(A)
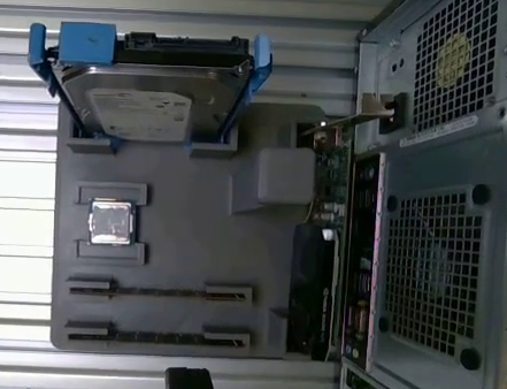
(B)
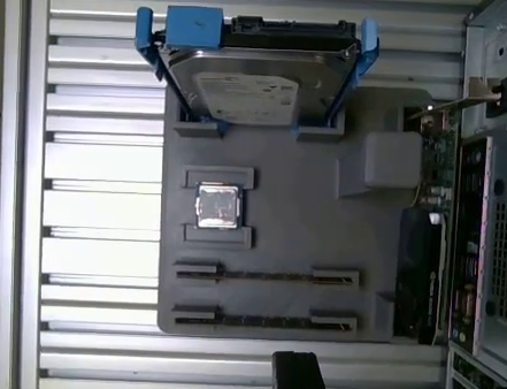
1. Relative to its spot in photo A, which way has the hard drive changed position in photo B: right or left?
Right
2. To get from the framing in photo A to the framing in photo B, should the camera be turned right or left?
Left
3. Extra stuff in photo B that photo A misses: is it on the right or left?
Left
